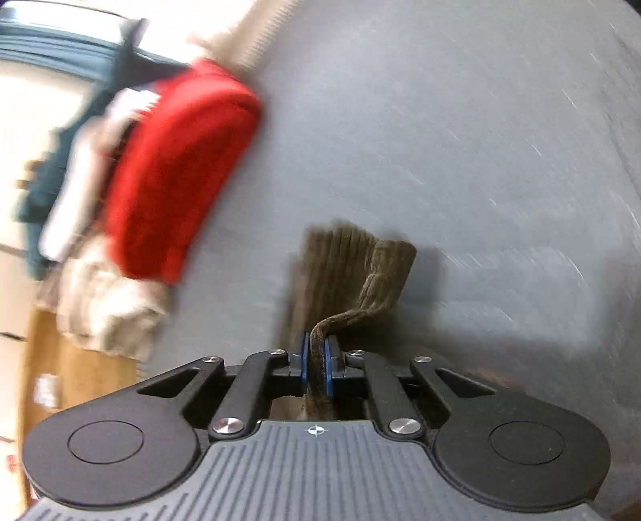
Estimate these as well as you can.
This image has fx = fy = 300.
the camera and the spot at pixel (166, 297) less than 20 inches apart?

No.

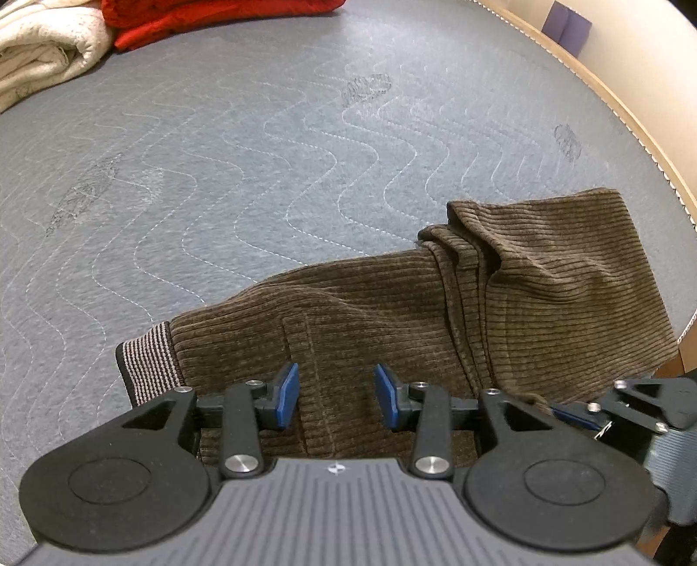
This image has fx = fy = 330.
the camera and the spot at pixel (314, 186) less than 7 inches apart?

No.

